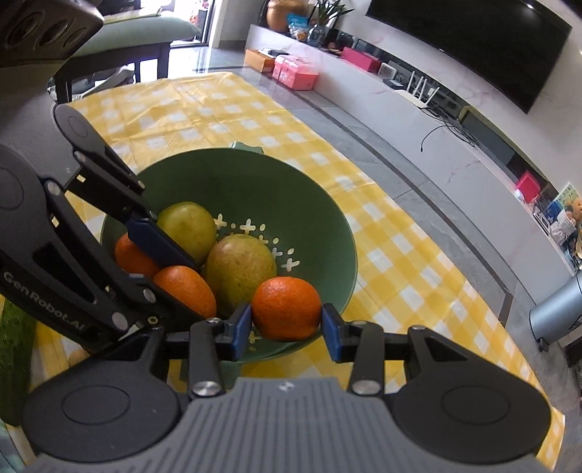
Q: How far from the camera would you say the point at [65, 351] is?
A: 16.5 centimetres from the camera.
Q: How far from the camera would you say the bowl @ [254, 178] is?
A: 26.6 centimetres from the camera.
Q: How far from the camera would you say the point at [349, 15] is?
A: 144.8 centimetres from the camera.
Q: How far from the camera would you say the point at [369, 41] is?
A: 147.4 centimetres from the camera.
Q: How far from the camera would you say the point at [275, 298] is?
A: 13.9 centimetres from the camera.
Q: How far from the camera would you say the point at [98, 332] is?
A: 7.4 centimetres from the camera.
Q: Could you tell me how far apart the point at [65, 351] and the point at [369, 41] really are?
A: Just about 216.7 centimetres.
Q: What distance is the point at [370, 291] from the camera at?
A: Roughly 29.2 centimetres.
